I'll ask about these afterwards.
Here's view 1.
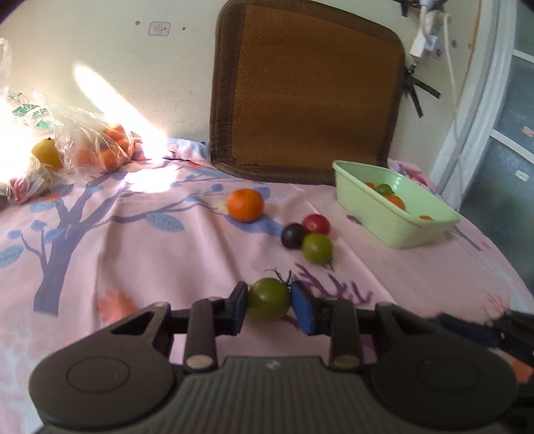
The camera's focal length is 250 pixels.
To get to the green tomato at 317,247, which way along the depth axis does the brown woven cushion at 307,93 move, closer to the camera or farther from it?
closer
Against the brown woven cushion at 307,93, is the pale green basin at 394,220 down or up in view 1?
down
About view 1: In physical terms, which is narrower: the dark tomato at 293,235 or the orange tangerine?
dark tomato
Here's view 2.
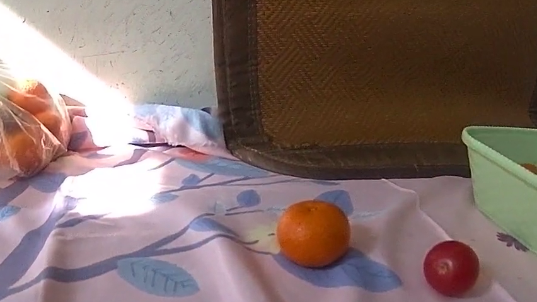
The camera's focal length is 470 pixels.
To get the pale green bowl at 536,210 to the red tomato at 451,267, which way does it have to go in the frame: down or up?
down
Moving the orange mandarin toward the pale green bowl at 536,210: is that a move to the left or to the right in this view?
right
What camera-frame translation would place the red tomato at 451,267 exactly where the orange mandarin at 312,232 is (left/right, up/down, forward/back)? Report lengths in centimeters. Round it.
left by 7; up by 2; forward by 2
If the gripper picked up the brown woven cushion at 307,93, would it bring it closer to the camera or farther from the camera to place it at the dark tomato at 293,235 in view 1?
closer
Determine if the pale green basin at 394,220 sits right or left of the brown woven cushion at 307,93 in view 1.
right
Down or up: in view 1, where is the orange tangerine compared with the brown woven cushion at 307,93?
down
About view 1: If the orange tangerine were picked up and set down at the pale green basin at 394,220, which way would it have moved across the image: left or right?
right
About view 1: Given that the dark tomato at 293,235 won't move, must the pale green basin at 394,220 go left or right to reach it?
left
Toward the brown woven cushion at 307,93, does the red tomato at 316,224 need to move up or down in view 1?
up
